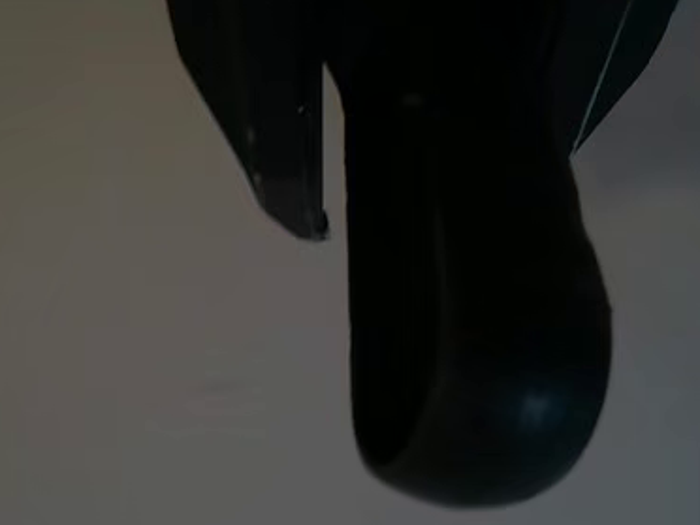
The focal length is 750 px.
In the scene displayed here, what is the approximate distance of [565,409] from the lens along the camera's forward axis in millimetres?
59

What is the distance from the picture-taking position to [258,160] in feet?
0.263

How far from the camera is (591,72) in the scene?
74 mm

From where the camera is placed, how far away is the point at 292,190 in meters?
0.085

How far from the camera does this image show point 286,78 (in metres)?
0.072

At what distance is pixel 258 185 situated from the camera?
84mm

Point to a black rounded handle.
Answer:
(475, 317)
